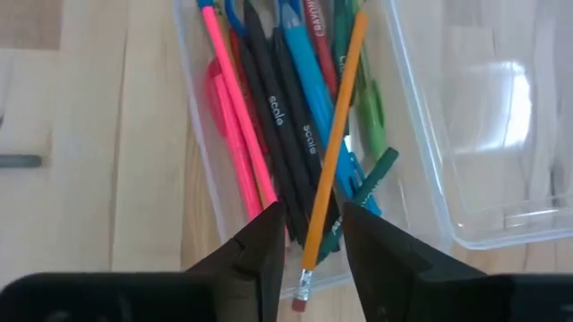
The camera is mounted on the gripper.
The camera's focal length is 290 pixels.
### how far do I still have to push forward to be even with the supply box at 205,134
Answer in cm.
Roughly 9.3 cm.

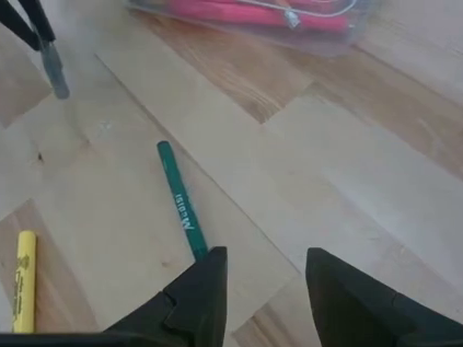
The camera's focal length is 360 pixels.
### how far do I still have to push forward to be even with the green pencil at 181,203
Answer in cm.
Roughly 9.0 cm.

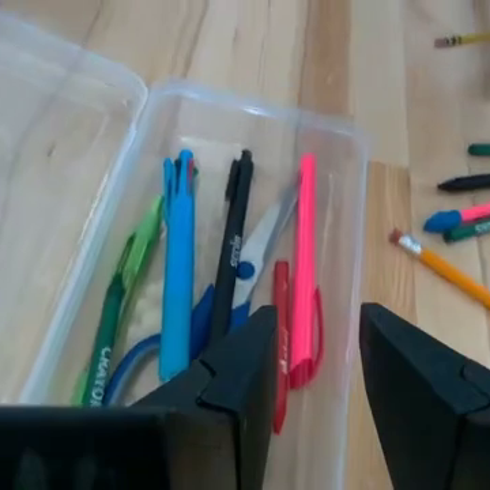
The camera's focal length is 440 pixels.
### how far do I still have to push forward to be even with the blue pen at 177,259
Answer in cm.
Roughly 10.9 cm.

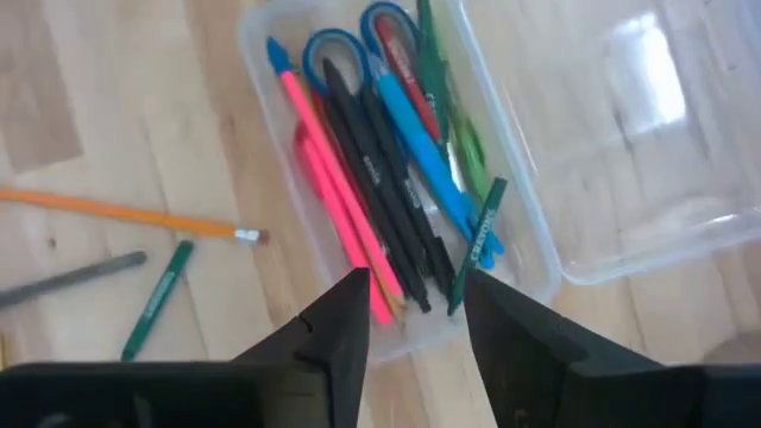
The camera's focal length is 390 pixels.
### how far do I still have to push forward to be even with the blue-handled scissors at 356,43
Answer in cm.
Roughly 17.5 cm.

